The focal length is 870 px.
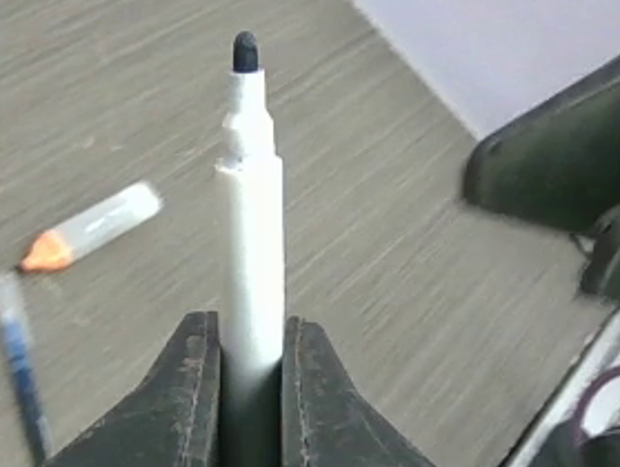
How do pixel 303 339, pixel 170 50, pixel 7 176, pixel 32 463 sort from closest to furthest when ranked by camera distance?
1. pixel 303 339
2. pixel 32 463
3. pixel 7 176
4. pixel 170 50

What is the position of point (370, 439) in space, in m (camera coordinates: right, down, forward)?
(0.006, 0.022, 0.092)

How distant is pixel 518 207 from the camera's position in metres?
0.167

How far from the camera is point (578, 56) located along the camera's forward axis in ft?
2.348

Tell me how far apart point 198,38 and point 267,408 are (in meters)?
0.546

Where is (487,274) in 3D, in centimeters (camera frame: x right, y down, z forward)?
(13.2, 3.1, 66.3)

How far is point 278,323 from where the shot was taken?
4.83 inches

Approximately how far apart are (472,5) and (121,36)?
1.011 ft

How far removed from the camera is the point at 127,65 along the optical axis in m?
0.595

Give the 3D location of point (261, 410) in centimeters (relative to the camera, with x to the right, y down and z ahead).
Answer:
(-0.7, 2.5, 12.3)

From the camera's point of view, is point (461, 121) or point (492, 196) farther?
point (461, 121)

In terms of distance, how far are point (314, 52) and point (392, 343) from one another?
0.244m

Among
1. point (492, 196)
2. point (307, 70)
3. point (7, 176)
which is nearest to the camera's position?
point (492, 196)

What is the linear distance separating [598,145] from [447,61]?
2.009 feet

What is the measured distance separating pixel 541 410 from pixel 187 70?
0.347m

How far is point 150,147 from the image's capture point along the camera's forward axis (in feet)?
1.870

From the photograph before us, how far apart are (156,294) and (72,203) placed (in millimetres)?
76

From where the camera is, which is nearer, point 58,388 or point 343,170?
point 58,388

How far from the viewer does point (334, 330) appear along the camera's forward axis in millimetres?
572

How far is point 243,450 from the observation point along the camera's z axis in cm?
12.4

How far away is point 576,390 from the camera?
64.7 centimetres

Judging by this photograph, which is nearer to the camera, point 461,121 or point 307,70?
point 307,70

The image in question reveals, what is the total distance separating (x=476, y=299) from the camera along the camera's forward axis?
64.7 centimetres
